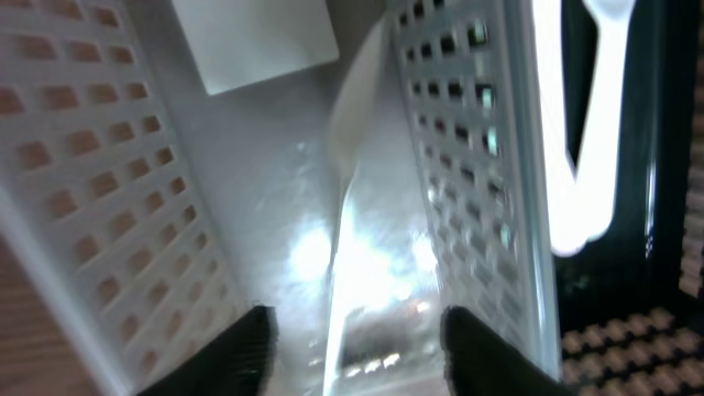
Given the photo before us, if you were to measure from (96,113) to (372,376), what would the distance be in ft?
0.629

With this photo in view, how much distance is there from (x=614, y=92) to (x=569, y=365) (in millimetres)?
138

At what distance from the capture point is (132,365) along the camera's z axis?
10.1cm

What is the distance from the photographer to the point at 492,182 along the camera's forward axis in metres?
0.101

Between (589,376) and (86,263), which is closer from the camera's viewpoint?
(86,263)

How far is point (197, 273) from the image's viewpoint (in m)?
0.148

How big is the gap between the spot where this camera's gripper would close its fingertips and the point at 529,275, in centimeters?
4.9

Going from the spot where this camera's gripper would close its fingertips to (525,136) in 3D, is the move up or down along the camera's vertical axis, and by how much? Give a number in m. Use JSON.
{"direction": "up", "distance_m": 0.048}

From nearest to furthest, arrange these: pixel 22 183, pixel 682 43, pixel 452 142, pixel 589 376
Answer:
pixel 22 183
pixel 452 142
pixel 682 43
pixel 589 376

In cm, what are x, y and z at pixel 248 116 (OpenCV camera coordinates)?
(-4.9, -3.7, 16.1)

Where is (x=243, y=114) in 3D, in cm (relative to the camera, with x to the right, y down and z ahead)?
(-5.1, -3.8, 16.1)

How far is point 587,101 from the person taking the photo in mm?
168

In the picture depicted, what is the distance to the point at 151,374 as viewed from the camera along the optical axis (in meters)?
0.107

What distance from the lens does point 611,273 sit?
20.1 cm

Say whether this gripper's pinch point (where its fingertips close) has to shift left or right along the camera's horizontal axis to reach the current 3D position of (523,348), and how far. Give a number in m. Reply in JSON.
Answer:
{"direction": "right", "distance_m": 0.052}

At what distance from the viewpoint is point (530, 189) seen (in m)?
0.087

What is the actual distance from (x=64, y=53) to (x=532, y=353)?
163 mm

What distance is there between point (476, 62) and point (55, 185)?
11.3 cm

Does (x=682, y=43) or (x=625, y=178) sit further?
(x=625, y=178)

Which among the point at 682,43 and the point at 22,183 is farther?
the point at 682,43

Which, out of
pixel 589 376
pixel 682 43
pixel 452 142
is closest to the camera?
pixel 452 142

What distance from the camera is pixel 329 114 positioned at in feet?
0.538

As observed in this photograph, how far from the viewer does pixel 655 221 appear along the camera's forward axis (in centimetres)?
18.9

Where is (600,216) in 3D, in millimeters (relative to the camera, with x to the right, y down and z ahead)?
(130, 9, 188)

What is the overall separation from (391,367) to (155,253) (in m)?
0.152

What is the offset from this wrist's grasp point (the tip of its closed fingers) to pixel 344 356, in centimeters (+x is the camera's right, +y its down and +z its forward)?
(-0.5, 5.9, 11.3)

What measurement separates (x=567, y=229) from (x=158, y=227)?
192mm
